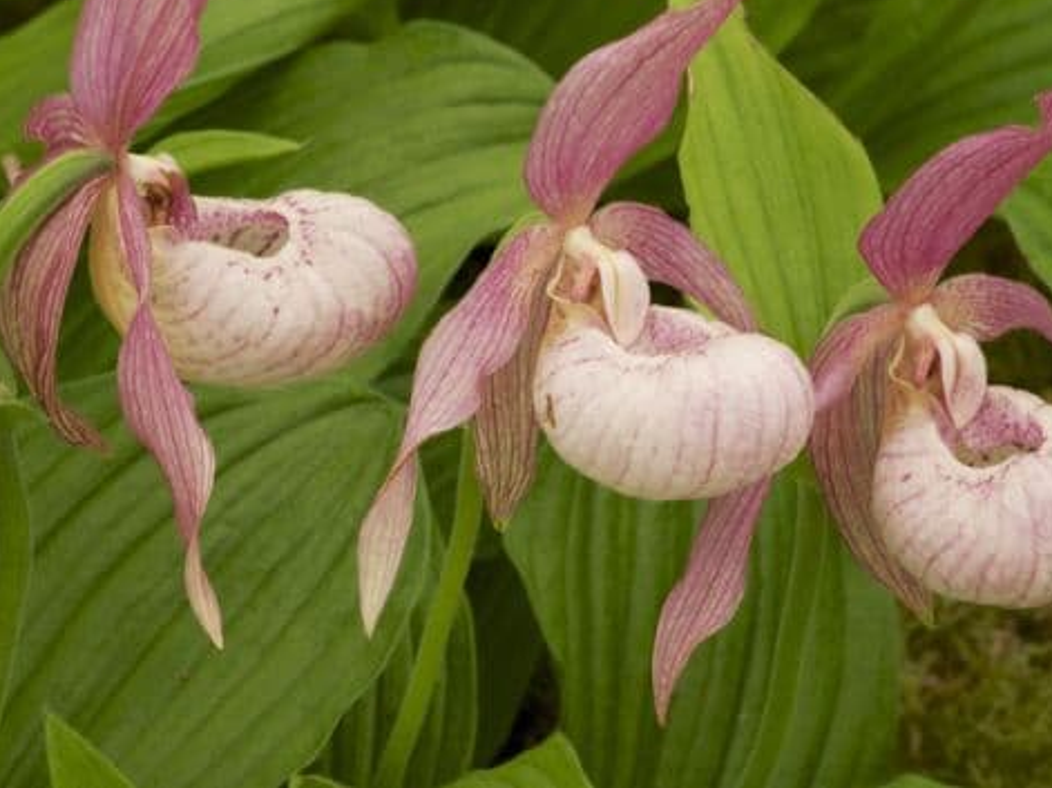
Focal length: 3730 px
1. From the camera, how far is the broad green leaf near 39,54?
From the viewpoint of this photo, the broad green leaf near 39,54 is 72.7 centimetres away.
2. Checking: how far is the pink and white orchid bloom near 601,324 from my camera right now?
The distance from the camera to the pink and white orchid bloom near 601,324 is 54.8 centimetres.
3. what depth is pixel 21,74 at
Looking through the camera, pixel 21,74 is about 72.5 centimetres away.
4. distance camera pixel 758,237
In this image, the depth of pixel 758,237 is roughly 60.3 centimetres.
5. Please tell me the depth of the white slipper-shaped pouch near 264,284 as seen from the camera.
The depth of the white slipper-shaped pouch near 264,284 is 54.7 centimetres.
6. Is the distance from the camera to pixel 530,10 smaller than the distance from the camera to the pink twisted petal near 164,411? Answer yes or no.
No
7. distance from camera to pixel 242,277?
The depth at pixel 242,277 is 54.7 centimetres.
8. Estimate, in the real 3D scene, the distance from the pink and white orchid bloom near 601,324 to the broad green leaf near 39,54.
The pink and white orchid bloom near 601,324 and the broad green leaf near 39,54 are 21.5 centimetres apart.
